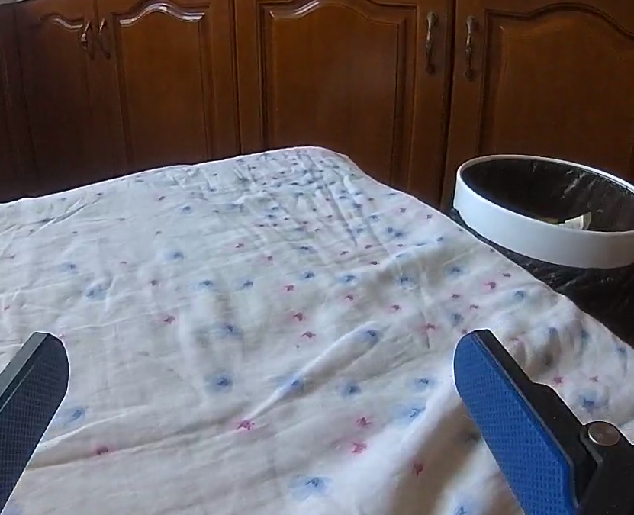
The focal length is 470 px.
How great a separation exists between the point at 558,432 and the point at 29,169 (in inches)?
68.38

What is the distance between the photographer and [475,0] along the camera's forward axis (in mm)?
692

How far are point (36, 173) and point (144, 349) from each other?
1530 millimetres

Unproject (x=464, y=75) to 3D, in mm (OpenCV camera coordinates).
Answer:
(267, -312, 767)

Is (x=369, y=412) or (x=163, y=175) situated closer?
(x=369, y=412)

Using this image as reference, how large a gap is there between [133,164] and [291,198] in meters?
0.951

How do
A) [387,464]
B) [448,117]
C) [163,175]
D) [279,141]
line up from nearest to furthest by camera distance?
[387,464] < [163,175] < [448,117] < [279,141]

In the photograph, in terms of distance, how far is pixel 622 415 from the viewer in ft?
0.677

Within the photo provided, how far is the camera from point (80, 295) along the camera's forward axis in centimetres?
29.4

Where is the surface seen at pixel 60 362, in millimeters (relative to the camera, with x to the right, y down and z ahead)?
(-61, 27, 101)

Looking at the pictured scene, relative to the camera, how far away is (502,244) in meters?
0.361

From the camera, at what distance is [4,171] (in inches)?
52.71

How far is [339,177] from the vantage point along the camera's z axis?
0.480 meters

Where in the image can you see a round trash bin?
(556,213)

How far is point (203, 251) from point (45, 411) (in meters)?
0.264

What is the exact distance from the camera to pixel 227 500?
177 mm

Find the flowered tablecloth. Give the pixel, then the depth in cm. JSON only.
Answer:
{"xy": [178, 289], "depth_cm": 30.6}

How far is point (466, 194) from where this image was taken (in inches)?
15.43

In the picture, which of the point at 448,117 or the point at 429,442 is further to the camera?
the point at 448,117
